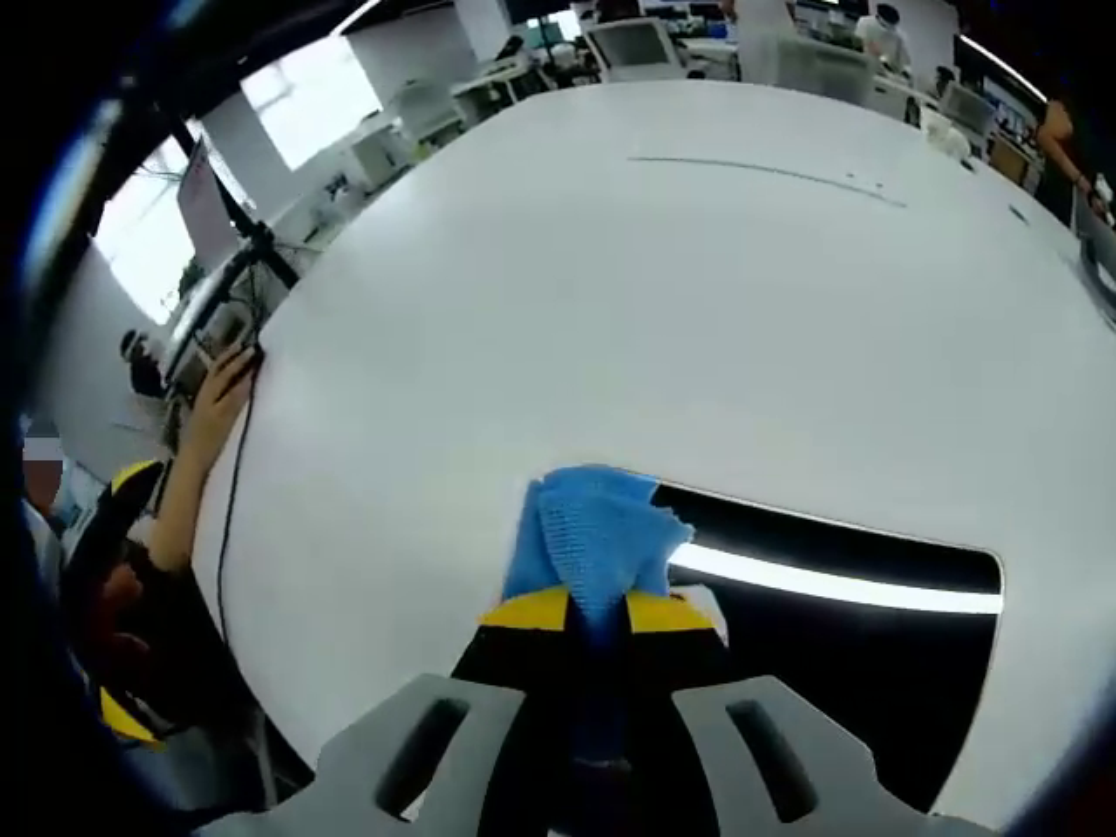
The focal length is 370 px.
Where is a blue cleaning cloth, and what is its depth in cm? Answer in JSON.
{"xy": [595, 539], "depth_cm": 10.4}
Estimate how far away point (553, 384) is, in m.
0.18
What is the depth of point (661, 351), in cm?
17.8
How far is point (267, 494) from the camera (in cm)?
20.5
